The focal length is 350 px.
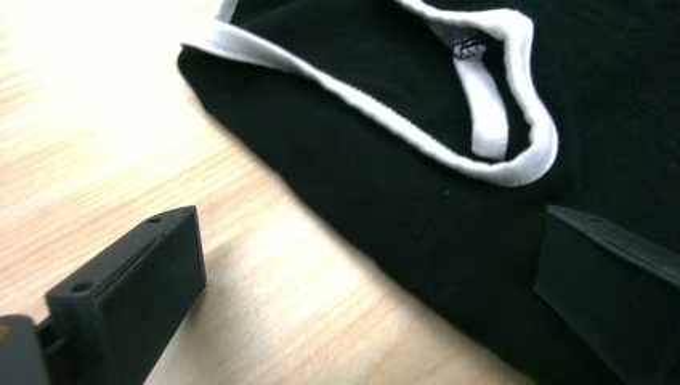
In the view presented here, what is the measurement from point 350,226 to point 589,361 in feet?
0.218

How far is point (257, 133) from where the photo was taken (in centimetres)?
12.2

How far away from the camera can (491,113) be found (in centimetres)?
11.2

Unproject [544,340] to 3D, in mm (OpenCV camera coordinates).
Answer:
(50, 36, 84)

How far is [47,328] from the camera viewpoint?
0.053m

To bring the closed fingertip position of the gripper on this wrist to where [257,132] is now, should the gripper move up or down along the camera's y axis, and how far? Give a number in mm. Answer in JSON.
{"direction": "up", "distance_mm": 29}

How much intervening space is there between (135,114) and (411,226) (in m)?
0.108

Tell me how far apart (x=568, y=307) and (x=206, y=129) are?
0.399 ft

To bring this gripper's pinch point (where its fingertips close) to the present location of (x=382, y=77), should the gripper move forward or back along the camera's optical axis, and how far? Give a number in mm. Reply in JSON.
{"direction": "forward", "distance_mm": 20}

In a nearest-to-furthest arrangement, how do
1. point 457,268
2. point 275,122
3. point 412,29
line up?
1. point 457,268
2. point 275,122
3. point 412,29

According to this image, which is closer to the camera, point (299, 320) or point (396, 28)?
point (299, 320)

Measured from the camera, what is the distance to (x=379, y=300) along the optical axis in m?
0.099

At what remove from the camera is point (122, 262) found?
0.061 m

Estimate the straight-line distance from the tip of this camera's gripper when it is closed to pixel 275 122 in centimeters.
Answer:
4.6

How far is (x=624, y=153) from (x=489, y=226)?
0.206 feet

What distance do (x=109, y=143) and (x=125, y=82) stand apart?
0.099ft

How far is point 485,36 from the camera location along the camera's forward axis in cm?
12.2

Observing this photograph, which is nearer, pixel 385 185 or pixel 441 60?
pixel 385 185

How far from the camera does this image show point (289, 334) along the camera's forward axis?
0.094 meters

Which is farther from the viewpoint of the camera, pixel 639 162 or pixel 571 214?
pixel 639 162

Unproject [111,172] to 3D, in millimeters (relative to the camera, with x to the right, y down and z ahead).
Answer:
(-77, -7, 117)

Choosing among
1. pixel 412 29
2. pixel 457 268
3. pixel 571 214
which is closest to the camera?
pixel 571 214

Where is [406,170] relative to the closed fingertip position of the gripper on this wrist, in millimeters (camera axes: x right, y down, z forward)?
(12, -15, 0)

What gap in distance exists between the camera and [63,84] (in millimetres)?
135

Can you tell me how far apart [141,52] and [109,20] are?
0.096 feet

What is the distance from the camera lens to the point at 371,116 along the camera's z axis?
0.122m

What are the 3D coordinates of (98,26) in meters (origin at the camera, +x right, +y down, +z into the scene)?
(-0.107, -0.074, 0.153)
